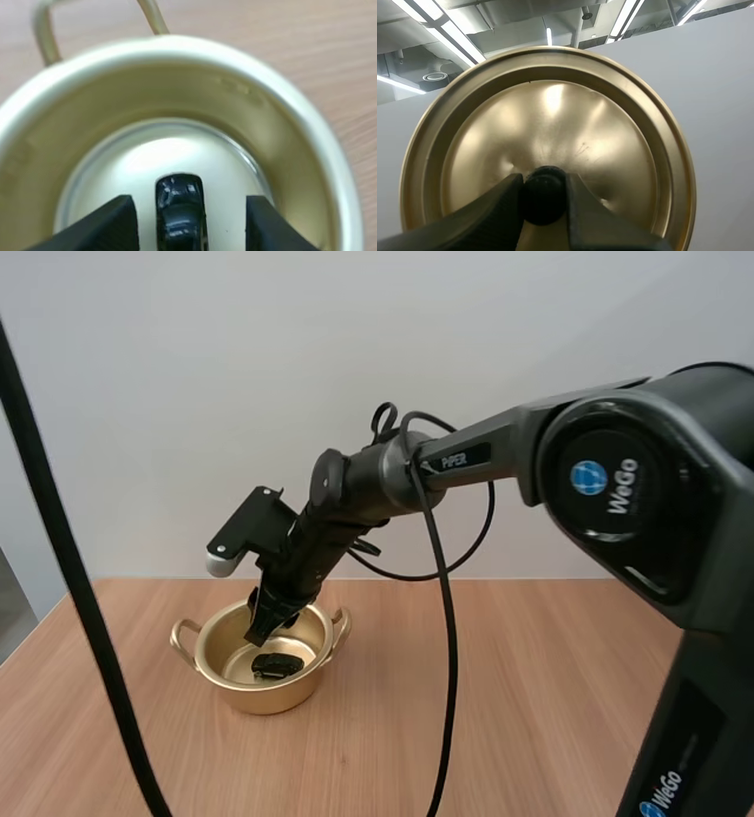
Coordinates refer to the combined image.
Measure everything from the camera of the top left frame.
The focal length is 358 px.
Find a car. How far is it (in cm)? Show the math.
Location: (180, 236)
Edge pixels: (157, 239), (207, 236)
Size in the image = sqrt((207 - 157)^2 + (239 - 236)^2) = 50 px
True size ≈ 2.4 cm
Depth = focal length * true size / size in the image = 358 * 2.4 / 50 = 17.2 cm
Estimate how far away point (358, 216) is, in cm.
15.5
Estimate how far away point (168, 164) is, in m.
0.215
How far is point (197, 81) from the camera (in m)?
0.184
